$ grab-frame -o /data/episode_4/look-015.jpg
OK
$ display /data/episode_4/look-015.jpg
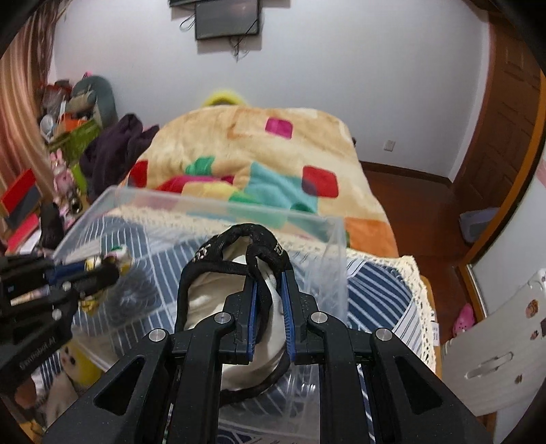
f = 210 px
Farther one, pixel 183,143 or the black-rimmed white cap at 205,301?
Pixel 183,143.
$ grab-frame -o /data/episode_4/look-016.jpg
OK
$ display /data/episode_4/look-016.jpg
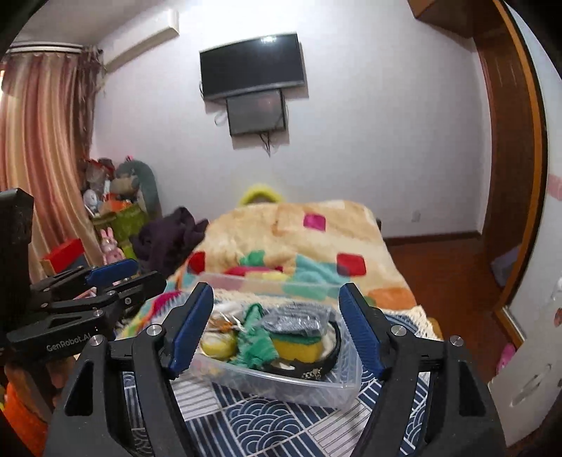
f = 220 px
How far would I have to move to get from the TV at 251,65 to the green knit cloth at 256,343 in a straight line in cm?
158.2 centimeters.
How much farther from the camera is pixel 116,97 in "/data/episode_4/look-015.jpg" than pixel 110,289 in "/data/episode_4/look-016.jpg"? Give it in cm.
96.8 centimeters.
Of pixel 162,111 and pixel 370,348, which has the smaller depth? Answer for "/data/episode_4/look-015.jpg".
Pixel 370,348.
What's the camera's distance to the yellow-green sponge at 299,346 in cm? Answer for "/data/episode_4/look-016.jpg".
22.2 centimeters.
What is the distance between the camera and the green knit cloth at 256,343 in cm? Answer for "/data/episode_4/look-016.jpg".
22.0 centimeters.
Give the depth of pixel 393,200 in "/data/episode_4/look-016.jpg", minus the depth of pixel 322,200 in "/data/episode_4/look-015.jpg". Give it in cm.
107.4 centimeters.
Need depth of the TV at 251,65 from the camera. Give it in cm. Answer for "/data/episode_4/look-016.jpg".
115.3 centimeters.
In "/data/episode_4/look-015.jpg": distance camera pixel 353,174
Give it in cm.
50.9 centimeters.
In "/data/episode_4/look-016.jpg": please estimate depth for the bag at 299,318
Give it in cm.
24.6 centimeters.
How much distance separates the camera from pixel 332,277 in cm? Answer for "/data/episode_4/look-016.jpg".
53.8 centimeters.
